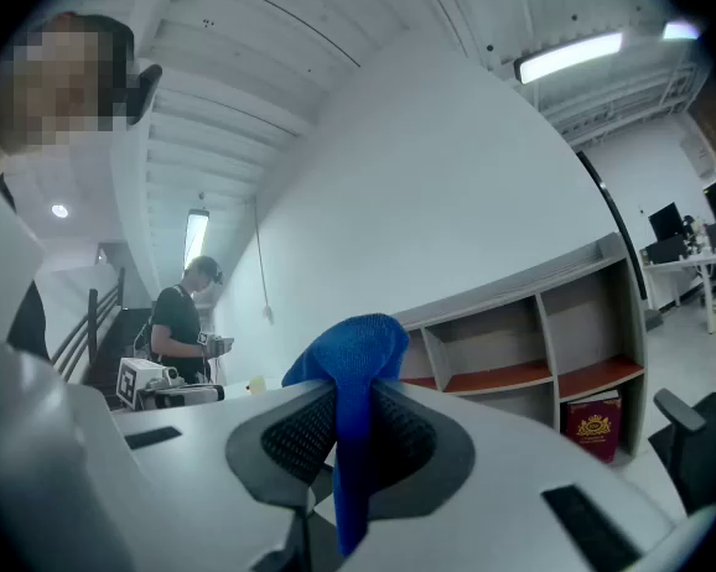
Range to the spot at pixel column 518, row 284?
447mm
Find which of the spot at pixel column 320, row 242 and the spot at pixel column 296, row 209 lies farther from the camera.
the spot at pixel column 296, row 209
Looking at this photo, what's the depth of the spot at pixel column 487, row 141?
485mm
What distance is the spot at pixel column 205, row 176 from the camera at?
1364mm
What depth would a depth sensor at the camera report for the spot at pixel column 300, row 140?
1284mm
